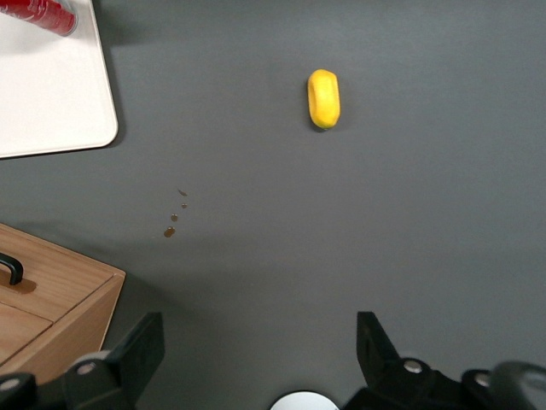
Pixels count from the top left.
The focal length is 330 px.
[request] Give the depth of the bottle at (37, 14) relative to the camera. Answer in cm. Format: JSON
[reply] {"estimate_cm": 41.6}
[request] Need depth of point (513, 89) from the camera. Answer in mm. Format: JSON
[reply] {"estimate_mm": 503}
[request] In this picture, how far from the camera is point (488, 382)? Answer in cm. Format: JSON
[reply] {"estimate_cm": 8.6}
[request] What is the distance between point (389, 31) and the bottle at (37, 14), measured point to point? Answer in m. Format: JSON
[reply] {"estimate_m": 0.476}
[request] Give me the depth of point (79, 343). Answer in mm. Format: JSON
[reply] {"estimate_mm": 485}
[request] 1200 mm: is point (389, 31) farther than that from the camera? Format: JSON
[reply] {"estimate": false}
